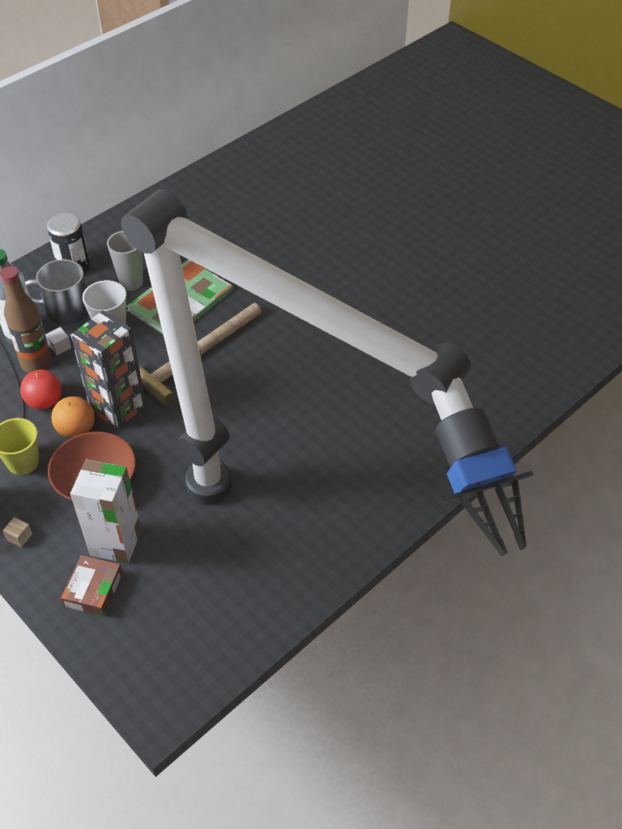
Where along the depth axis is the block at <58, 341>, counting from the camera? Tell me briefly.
Somewhere near 1.91 m.
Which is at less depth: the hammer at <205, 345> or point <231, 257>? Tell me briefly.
It looks like point <231, 257> is nearer.
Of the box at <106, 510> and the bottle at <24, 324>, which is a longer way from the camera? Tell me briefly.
It would be the bottle.
